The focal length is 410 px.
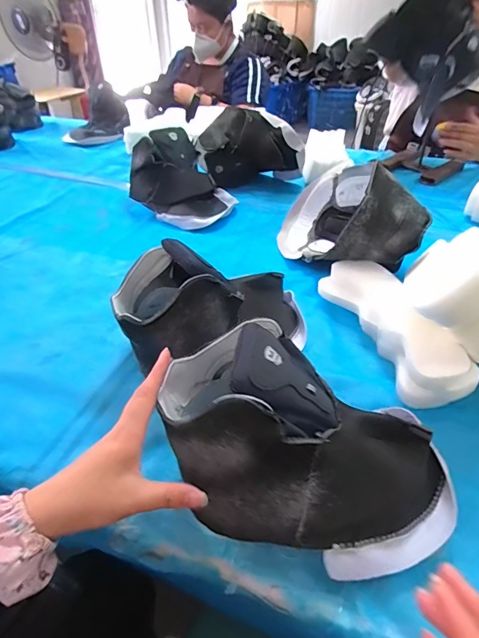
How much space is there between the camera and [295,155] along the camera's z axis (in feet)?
3.02

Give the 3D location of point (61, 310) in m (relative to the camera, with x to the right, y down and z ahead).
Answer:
(-0.273, -0.013, 0.636)

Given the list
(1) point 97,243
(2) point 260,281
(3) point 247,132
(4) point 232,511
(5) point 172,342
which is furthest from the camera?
(3) point 247,132

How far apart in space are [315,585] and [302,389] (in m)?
0.17

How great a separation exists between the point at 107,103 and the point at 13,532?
1320 mm

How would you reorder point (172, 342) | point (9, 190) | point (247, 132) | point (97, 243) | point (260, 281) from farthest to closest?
point (9, 190) → point (247, 132) → point (97, 243) → point (260, 281) → point (172, 342)

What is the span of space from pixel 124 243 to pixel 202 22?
3.908 ft

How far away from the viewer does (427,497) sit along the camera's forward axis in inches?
14.77

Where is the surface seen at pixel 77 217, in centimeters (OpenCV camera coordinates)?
(-34.8, -21.8, 89.0)

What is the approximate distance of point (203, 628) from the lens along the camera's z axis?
558mm

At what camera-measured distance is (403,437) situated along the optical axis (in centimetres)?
37.8

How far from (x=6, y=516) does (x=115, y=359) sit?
0.935ft

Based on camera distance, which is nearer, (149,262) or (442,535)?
(442,535)

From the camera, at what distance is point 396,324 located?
0.52m

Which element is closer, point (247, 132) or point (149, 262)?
point (149, 262)

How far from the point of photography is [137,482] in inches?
12.48

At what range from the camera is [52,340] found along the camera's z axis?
0.58 m

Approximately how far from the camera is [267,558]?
0.36m

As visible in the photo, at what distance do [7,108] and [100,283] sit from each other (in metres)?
1.05

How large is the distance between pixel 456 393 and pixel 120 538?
0.38 metres

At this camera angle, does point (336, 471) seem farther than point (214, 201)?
No

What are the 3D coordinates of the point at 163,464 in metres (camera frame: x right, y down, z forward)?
(-0.083, 0.159, 0.451)

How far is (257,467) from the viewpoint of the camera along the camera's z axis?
0.33 m
